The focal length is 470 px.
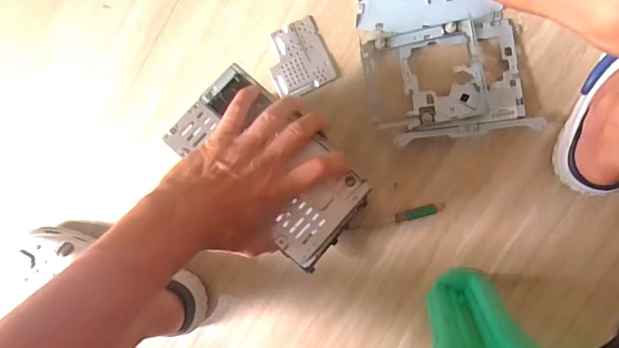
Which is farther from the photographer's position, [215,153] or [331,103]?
[331,103]

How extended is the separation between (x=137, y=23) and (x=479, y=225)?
0.526 metres

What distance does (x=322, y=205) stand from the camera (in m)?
0.423

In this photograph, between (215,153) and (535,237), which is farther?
(535,237)

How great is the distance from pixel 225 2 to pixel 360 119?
0.236 meters

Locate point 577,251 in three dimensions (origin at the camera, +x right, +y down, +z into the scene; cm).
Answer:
(32.8, 9.5, 56.5)

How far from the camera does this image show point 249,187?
37.7 centimetres

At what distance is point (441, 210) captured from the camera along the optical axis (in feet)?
1.925

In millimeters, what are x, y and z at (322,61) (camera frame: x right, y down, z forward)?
(17, -144, 599)

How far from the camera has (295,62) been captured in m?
0.604

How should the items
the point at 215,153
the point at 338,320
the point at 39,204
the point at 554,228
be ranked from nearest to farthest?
the point at 215,153 < the point at 554,228 < the point at 338,320 < the point at 39,204

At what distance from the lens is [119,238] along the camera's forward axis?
0.307 meters

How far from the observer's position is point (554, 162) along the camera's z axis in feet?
1.785

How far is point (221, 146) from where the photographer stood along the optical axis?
1.266ft

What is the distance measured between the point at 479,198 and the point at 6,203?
1.339 metres

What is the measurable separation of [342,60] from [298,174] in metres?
0.260

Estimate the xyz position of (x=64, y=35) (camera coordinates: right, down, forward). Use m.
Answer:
(-0.346, -0.195, 0.669)

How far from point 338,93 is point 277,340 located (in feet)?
1.121

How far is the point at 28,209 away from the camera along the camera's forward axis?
55.36 inches

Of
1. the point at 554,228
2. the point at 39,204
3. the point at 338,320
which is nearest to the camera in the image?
the point at 554,228

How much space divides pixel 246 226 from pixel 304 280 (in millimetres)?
268

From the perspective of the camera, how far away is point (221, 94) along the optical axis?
1.415 ft

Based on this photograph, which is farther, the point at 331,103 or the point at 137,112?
the point at 137,112
